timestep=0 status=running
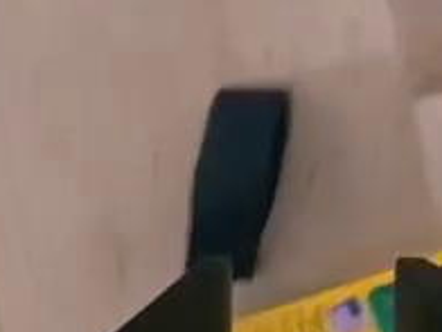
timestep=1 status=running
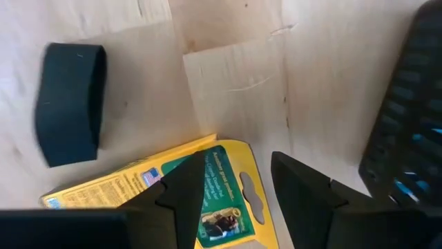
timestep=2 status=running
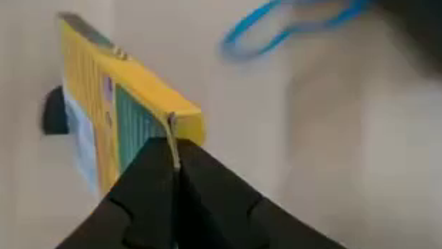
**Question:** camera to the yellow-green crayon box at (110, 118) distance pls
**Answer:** Around 5 in.

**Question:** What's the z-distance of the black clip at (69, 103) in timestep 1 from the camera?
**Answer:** Depth: 4 in.

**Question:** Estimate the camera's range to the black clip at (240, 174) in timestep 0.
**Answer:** Roughly 8 in.

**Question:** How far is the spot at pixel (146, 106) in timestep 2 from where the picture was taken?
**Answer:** Roughly 4 in.

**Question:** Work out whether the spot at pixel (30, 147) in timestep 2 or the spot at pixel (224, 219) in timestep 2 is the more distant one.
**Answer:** The more distant is the spot at pixel (30, 147) in timestep 2.

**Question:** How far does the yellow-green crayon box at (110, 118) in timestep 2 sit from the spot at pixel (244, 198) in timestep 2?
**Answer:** Close to 3 in.

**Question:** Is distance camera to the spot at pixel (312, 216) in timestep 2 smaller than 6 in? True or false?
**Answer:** false

